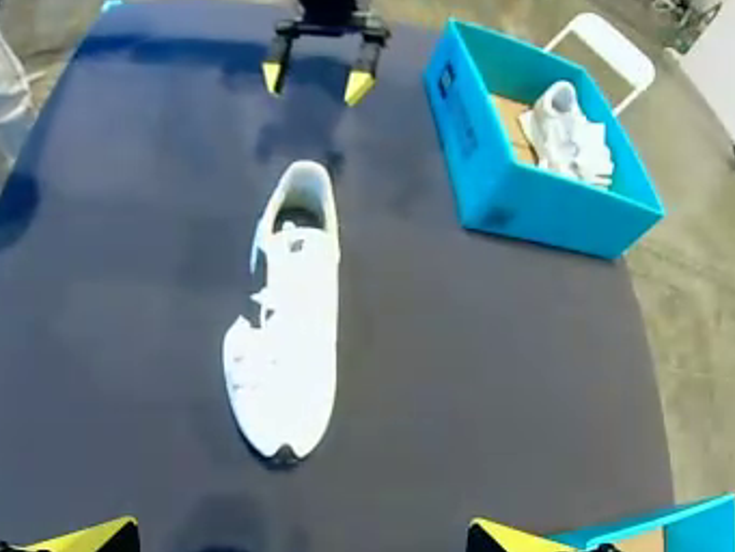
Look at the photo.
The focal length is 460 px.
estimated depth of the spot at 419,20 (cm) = 263.3
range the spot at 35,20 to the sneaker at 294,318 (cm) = 294.3
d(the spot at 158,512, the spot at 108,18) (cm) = 92.3
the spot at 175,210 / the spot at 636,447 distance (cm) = 69.9
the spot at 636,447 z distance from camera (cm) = 53.6
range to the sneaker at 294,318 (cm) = 40.4
